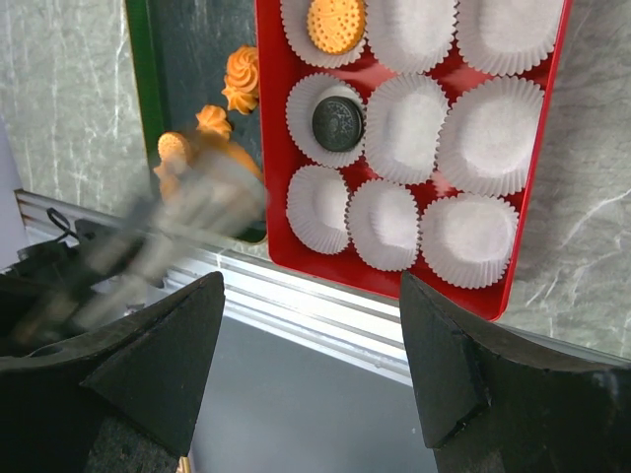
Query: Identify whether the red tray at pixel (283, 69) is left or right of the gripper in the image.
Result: Left
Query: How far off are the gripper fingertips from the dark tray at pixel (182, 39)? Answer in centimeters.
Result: ~36.0 centimetres
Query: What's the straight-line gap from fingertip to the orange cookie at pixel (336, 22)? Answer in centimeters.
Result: ~23.8 centimetres
